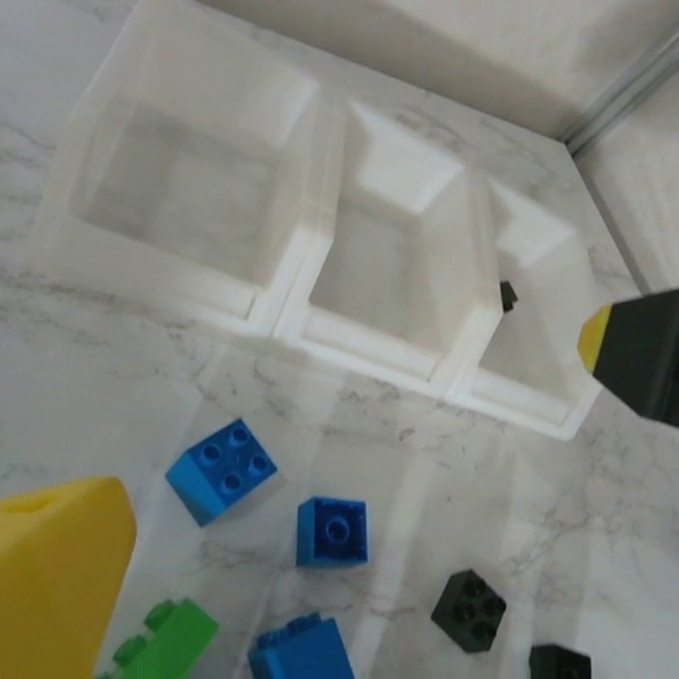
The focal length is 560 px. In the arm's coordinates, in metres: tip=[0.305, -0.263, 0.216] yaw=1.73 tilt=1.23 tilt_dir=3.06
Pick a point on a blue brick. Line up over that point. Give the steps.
Blue brick: at (331, 526)
Going straight down, the gripper lands at: (155, 632)
Offset right in the image: about 0.077 m
Offset up in the image: about 0.059 m
Image right, in the arm's axes = (cos(yaw), sin(yaw)) = (cos(1.73), sin(1.73)) = (-0.159, 0.987)
Image up, in the arm's axes = (-sin(yaw), cos(yaw)) = (-0.987, -0.159)
Move = offset right * image right + offset up * image up = 0.077 * (-0.159, 0.987) + 0.059 * (-0.987, -0.159) = (-0.070, 0.067) m
Target = tip + move = (0.305, -0.263) + (-0.070, 0.067) = (0.235, -0.196) m
Distance to move = sqrt((-0.070)^2 + 0.067^2) = 0.097 m
Already lined up (within 0.02 m)? 0.097 >= 0.02, so no
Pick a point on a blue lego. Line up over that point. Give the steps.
Blue lego: at (222, 467)
Going straight down, the gripper lands at: (155, 632)
Offset right in the image: about 0.009 m
Offset up in the image: about 0.067 m
Image right, in the arm's axes = (cos(yaw), sin(yaw)) = (cos(1.73), sin(1.73)) = (-0.159, 0.987)
Image up, in the arm's axes = (-sin(yaw), cos(yaw)) = (-0.987, -0.159)
Move = offset right * image right + offset up * image up = 0.009 * (-0.159, 0.987) + 0.067 * (-0.987, -0.159) = (-0.068, -0.002) m
Target = tip + move = (0.305, -0.263) + (-0.068, -0.002) = (0.237, -0.265) m
Distance to move = sqrt((-0.068)^2 + (-0.002)^2) = 0.068 m
Already lined up (within 0.02 m)? 0.068 >= 0.02, so no
